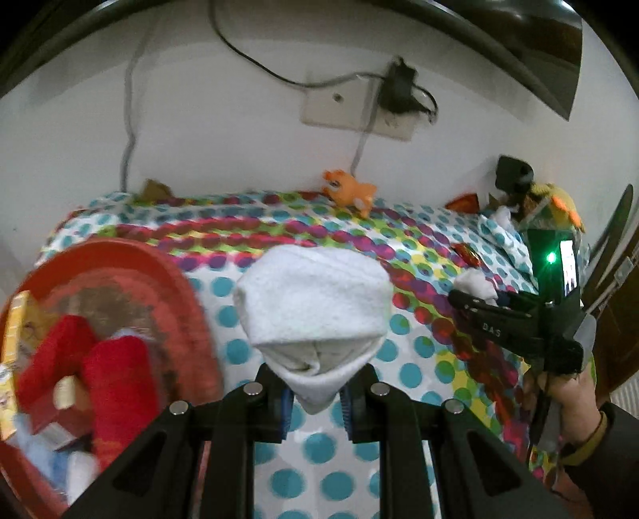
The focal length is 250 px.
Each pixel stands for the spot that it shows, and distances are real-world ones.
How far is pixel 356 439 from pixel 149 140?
405 millimetres

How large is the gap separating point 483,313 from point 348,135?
0.954 ft

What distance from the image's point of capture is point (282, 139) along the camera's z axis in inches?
12.06

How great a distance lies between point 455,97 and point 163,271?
46.4 centimetres

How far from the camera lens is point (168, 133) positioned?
0.26 metres

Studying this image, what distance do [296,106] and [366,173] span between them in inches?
6.07

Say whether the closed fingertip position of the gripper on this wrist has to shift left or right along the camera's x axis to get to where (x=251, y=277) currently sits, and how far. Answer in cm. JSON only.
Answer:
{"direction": "left", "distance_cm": 1.8}

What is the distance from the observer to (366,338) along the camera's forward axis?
66 millimetres

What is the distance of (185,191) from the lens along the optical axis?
33.6cm

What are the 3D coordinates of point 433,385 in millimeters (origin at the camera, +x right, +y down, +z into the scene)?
(106, 100, 188)

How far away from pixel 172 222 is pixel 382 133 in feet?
1.07

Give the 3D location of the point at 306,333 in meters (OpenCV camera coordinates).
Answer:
(-0.002, 0.015, 0.062)

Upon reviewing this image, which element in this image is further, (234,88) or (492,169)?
(492,169)

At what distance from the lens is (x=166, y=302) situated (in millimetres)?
206

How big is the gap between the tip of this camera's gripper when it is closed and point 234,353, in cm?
9.3

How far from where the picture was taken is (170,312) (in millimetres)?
200

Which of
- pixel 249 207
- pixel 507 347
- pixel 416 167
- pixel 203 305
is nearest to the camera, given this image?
pixel 507 347

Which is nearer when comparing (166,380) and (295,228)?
(166,380)

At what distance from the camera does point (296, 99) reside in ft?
0.86

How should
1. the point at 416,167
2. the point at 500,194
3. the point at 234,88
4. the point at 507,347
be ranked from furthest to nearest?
1. the point at 500,194
2. the point at 416,167
3. the point at 234,88
4. the point at 507,347

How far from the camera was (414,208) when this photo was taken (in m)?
0.40

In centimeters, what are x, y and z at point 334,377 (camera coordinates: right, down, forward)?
(0.5, 3.0, 6.7)

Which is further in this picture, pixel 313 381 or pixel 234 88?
pixel 234 88

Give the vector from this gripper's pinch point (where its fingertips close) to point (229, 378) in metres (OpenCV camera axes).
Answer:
(-0.068, 0.047, 0.042)

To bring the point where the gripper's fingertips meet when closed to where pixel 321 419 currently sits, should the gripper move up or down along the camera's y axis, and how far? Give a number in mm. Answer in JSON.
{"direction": "down", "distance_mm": 73}

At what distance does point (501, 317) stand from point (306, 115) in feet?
1.08

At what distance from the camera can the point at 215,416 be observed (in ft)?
0.22
